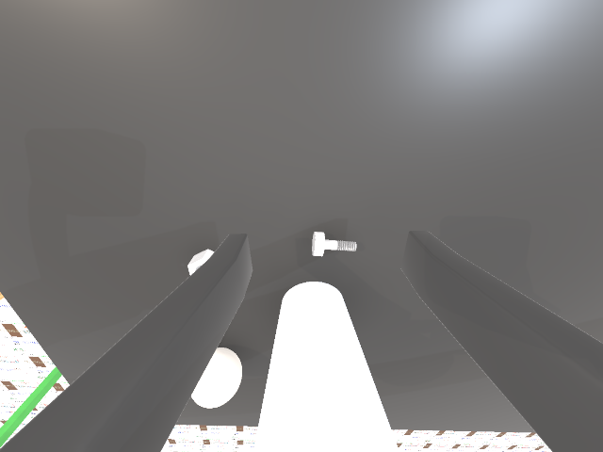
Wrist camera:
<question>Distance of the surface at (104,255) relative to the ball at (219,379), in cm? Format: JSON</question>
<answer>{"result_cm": 11.6}</answer>
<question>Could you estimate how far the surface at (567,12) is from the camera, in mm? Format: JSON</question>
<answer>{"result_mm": 89}</answer>
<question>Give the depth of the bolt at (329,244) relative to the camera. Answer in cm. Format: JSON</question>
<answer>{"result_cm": 13.0}</answer>
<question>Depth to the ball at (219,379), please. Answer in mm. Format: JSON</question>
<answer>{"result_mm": 161}</answer>
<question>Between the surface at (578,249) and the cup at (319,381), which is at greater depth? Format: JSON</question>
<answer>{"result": "surface at (578,249)"}</answer>
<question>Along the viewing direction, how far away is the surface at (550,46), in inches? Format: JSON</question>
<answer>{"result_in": 3.7}</answer>
